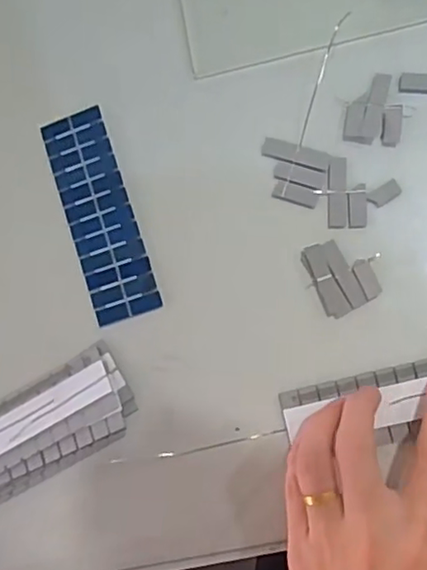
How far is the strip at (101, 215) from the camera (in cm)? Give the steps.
Edges: (69, 116), (132, 317)
Actual span ≈ 12.3 cm
Span in pixels = √((132 − 69)² + (317 − 116)²) = 211 px
Focal length ≈ 610 px
Distance = focal length × actual span ÷ span in pixels = 610 × 12.3 ÷ 211 = 35.6 cm
